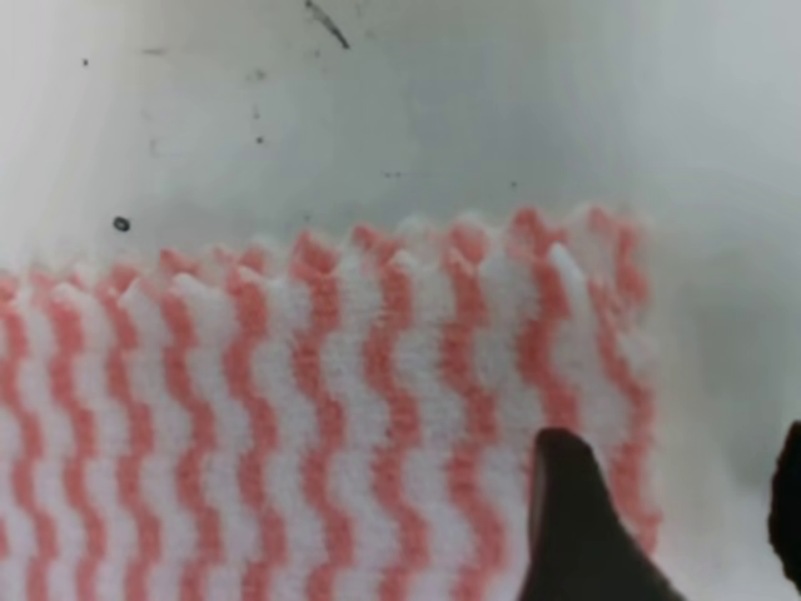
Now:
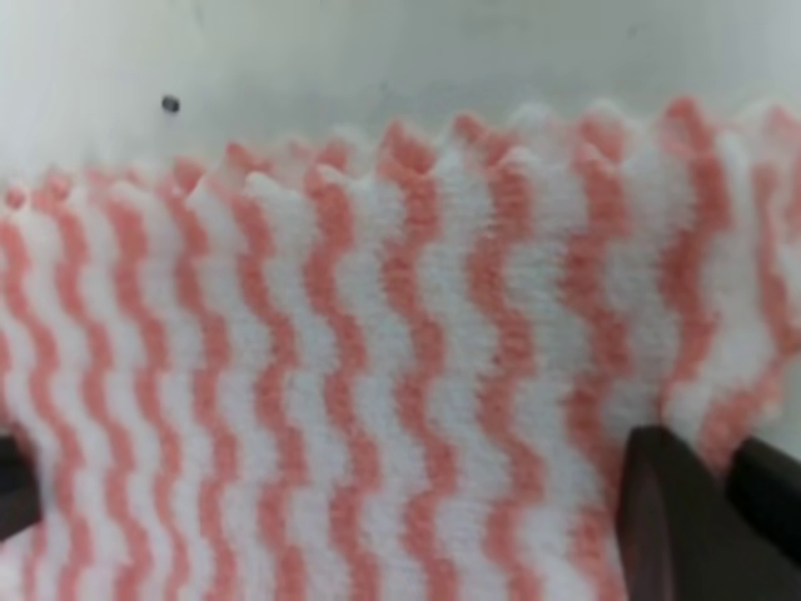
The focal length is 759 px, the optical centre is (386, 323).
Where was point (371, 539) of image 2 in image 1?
out of view
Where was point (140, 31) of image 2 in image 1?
[91, 156]
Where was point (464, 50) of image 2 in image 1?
[364, 176]
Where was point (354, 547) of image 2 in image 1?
out of view
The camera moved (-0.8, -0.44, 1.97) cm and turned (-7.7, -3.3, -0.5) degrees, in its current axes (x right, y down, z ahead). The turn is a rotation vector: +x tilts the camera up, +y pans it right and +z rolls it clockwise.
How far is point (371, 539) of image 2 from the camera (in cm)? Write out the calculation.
In image 1: out of view, so can't triangulate
Estimated depth: about 14.5 cm
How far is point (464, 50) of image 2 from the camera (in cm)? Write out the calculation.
In image 1: (364, 176)
Lens distortion: small
Corrected for the turn = (364, 176) rotated by (7.7, 3.3, 0.5) degrees = (410, 67)
Parallax in x = 410 - 464 = -54 px
Pixels from centre = 410 - 386 = 24 px
Depth = (focal length * move right - pixels from centre * move ahead) / parallax = (759 * (-0.8) - 24 * 1.97) / (-54) = (-607.2 - 47.28) / (-54) = -654.48 / (-54) = 12.1 cm
